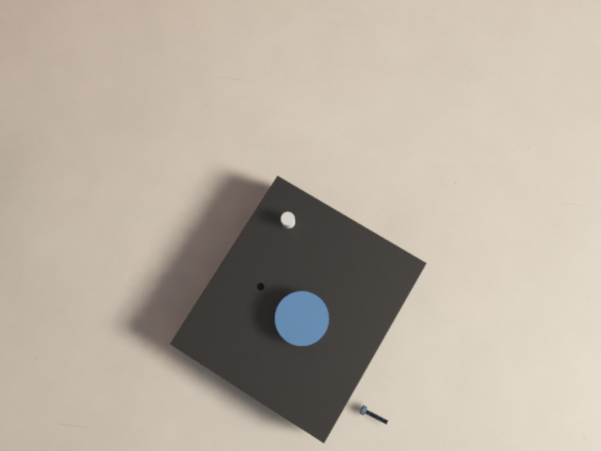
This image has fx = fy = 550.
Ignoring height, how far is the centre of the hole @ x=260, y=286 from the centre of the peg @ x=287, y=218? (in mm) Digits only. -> 42
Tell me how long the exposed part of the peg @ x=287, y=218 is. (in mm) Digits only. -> 10
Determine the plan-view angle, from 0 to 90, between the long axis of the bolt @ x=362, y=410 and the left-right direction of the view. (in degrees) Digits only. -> 26
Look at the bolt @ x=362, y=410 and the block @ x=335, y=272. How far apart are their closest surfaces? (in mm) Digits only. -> 12
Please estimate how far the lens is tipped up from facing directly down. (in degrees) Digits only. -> 11
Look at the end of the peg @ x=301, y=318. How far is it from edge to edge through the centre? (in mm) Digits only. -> 30
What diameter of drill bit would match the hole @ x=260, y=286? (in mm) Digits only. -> 5
